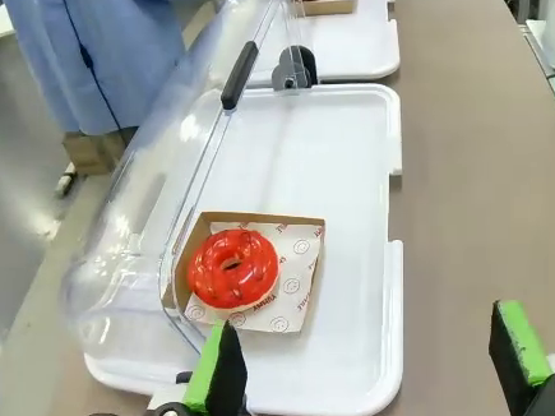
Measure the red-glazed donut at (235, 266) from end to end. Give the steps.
Real span ~ 8.8 cm
Edges: (189, 270), (277, 270)
Span in pixels = 277 - 189 = 88 px
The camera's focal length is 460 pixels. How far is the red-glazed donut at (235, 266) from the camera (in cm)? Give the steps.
Distance = focal length * real span / span in pixels = 460 * 8.8 / 88 = 46.0 cm
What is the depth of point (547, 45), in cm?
97.7
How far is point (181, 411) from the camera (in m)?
0.090
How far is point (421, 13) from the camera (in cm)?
85.1
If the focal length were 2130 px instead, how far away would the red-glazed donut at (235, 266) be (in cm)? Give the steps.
Distance = focal length * real span / span in pixels = 2130 * 8.8 / 88 = 213.0 cm
